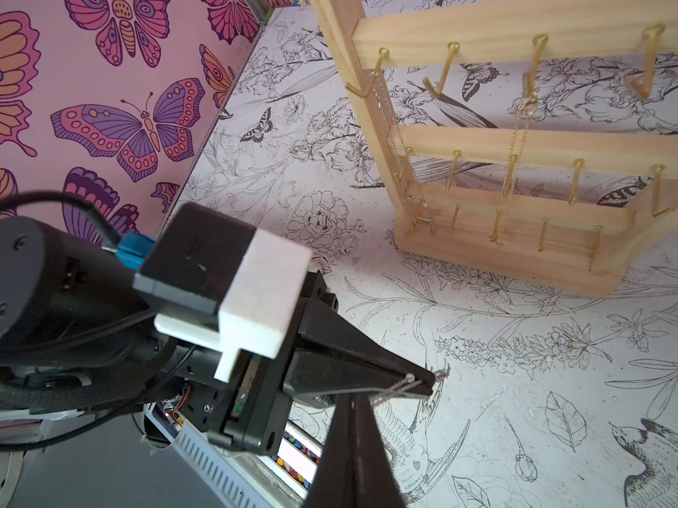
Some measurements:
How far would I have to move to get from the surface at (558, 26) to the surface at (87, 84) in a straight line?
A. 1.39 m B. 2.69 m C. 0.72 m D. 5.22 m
C
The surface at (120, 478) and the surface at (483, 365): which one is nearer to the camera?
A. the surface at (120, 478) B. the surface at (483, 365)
B
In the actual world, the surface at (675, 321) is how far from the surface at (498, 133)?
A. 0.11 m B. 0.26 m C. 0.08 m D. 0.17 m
B
